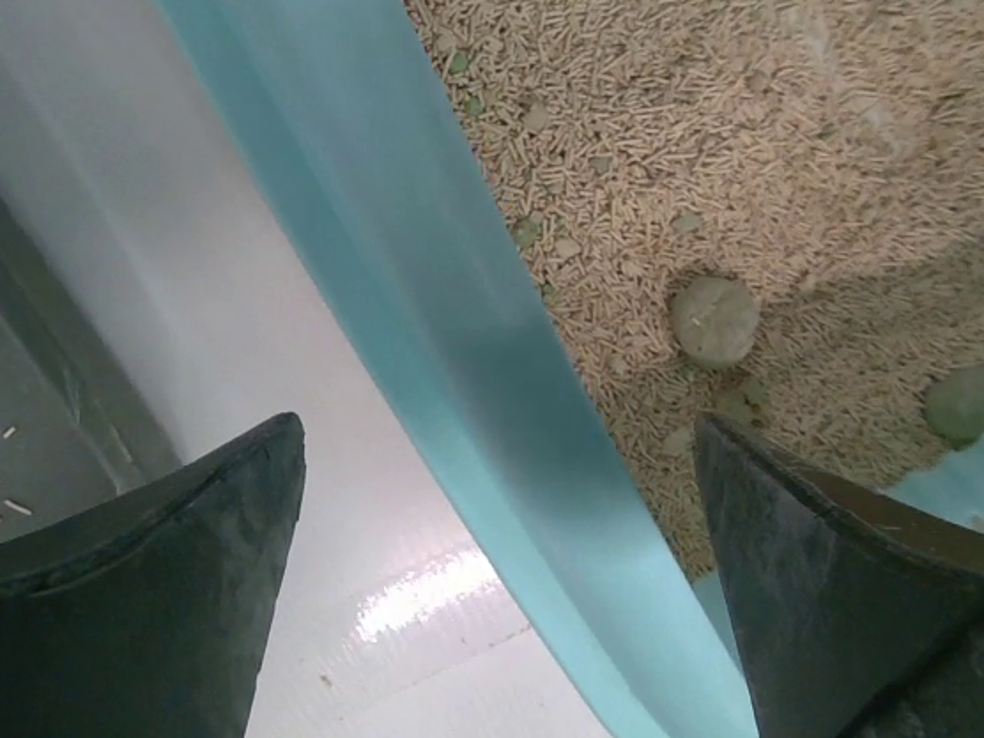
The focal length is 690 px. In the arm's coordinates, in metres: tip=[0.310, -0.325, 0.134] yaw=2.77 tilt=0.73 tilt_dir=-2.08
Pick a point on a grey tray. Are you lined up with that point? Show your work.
Grey tray: pixel (39, 415)
Going straight down, the gripper lands at: (494, 423)
Offset right in the image ≈ -0.156 m
Offset up in the image ≈ -0.019 m
Image right, in the arm's axes = (cos(yaw), sin(yaw)) = (cos(2.77), sin(2.77)) = (-0.932, 0.363)
Image up, in the arm's axes = (-sin(yaw), cos(yaw)) = (-0.363, -0.932)
Move = offset right · image right + offset up · image up = -0.156 · (-0.932, 0.363) + (-0.019) · (-0.363, -0.932) = (0.152, -0.039) m
New position = tip + move = (0.310, -0.325) + (0.152, -0.039) = (0.462, -0.364) m
Length of the move = √(0.152² + (-0.039)²) = 0.157 m
Lined up (within 0.02 m)? 0.157 ≥ 0.02, so no
